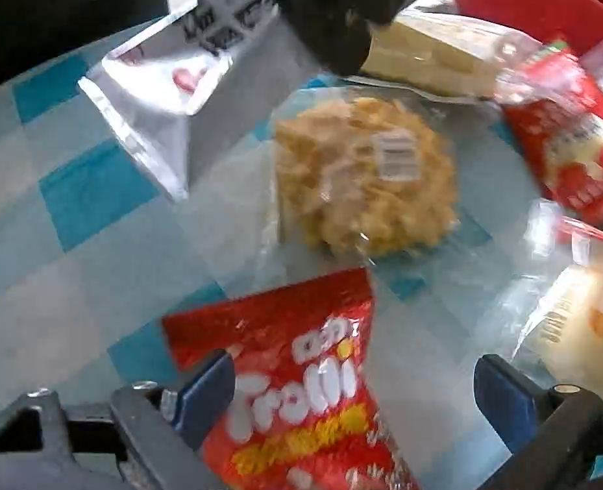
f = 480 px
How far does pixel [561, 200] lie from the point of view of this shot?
Roughly 204 millimetres.
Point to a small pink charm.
This photo doesn't show any small pink charm.
